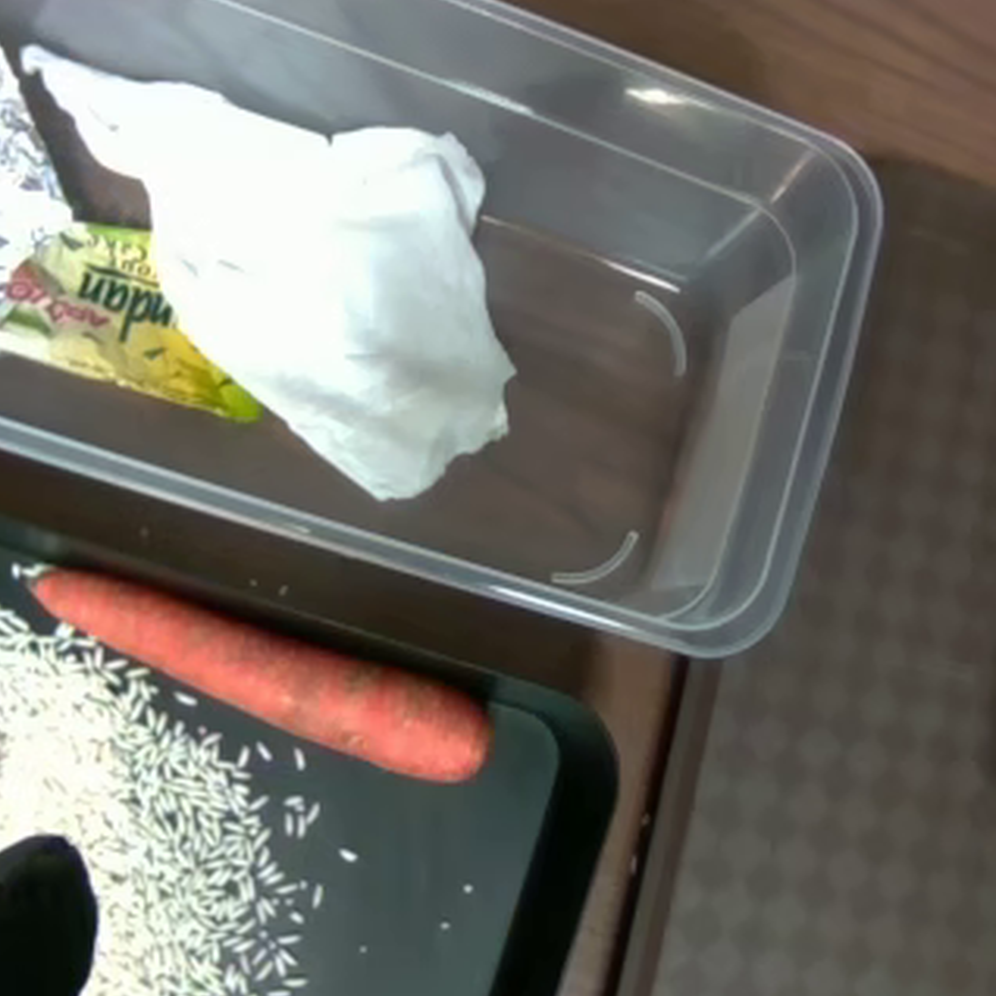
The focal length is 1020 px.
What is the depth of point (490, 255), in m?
0.33
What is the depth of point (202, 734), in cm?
29.8
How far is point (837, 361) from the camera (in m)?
0.25
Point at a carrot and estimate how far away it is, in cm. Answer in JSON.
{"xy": [364, 709], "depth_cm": 28.4}
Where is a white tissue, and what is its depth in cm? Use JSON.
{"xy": [314, 261], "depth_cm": 29.1}
